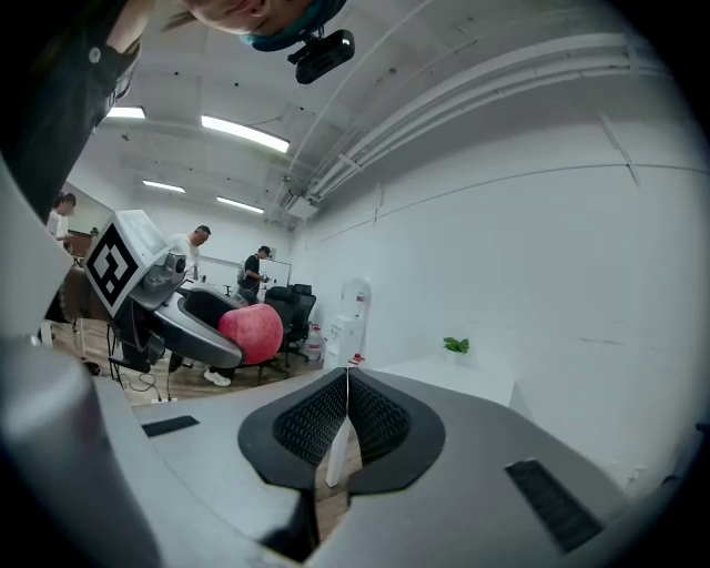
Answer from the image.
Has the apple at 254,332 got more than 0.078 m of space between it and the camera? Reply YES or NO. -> YES
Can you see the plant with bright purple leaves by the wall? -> Its leaves are green, not purple.
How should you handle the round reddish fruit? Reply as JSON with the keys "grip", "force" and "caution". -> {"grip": "around its widest part", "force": "gentle but firm", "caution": "avoid bruising it or letting it roll away"}
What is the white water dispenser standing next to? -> The white wall.
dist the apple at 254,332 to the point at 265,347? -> around 0.02 m
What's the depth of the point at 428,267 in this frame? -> around 1.37 m
